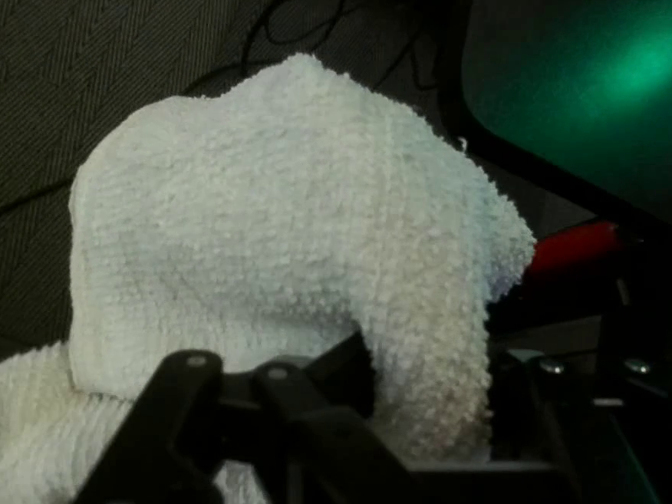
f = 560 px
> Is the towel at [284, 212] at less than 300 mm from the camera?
yes
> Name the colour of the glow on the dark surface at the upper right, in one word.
Green
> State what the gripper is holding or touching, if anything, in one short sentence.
The gripper is touching a fluffy terry cloth towel.
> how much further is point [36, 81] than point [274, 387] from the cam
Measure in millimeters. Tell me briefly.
Behind point [274, 387], at a greater camera distance, sits point [36, 81], by 780 mm.
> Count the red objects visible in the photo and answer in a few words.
One red object
